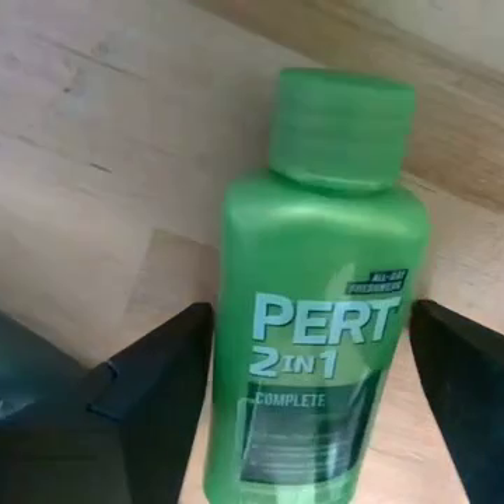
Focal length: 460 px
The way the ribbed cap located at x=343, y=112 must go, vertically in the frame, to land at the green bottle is down.
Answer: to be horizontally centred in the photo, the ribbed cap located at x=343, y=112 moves left.
